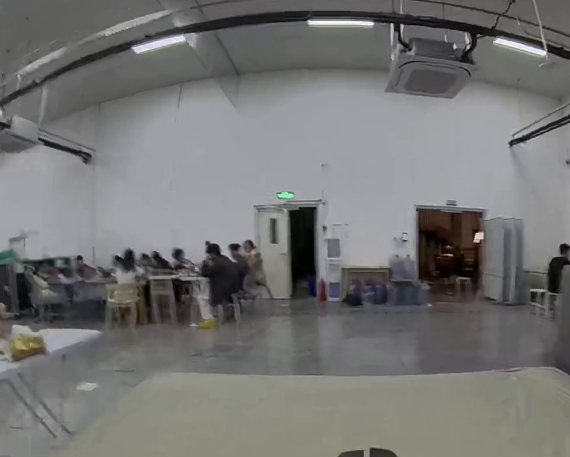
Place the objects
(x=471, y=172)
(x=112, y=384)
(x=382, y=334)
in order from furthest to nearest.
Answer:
(x=471, y=172)
(x=382, y=334)
(x=112, y=384)

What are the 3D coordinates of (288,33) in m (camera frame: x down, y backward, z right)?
(-3.602, -5.691, -0.110)

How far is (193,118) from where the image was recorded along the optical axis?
7.38 m

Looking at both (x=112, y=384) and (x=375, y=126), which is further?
(x=375, y=126)

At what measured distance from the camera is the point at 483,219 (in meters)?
6.46

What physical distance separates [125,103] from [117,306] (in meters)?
5.22

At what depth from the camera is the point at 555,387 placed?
35.52 inches

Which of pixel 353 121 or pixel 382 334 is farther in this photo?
pixel 353 121

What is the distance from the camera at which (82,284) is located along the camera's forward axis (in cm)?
573.9

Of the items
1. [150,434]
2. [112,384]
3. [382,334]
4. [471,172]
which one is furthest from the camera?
[471,172]

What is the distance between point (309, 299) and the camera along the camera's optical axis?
23.065ft

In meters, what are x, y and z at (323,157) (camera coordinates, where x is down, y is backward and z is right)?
(-1.476, -6.934, 0.748)

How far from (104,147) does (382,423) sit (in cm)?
880.5

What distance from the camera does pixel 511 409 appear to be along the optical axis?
2.697 ft

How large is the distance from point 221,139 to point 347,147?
8.773ft

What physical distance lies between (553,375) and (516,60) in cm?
661.9

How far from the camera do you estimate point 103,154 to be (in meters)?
7.70

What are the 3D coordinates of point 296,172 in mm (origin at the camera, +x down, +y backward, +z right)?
(-1161, -7003, 218)

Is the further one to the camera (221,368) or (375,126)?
(375,126)

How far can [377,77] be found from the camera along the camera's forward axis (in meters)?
6.82

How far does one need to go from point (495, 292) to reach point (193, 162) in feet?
22.99

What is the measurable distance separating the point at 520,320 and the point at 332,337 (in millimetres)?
3106

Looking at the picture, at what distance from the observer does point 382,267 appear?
21.467 feet
